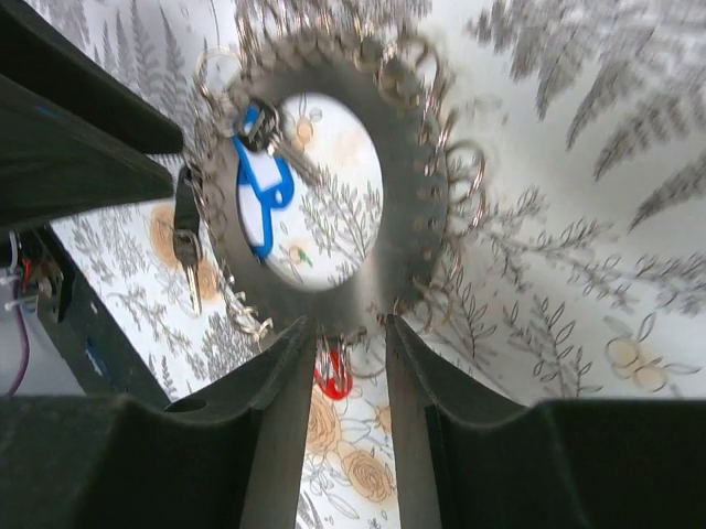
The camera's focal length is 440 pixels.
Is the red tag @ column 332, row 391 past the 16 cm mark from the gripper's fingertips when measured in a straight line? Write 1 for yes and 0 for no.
0

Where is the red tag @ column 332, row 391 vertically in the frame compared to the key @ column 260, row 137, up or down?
down

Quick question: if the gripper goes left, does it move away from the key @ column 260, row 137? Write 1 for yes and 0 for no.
0

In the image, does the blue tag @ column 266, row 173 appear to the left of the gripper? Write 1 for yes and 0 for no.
1

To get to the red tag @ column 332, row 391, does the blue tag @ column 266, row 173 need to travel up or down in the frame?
down

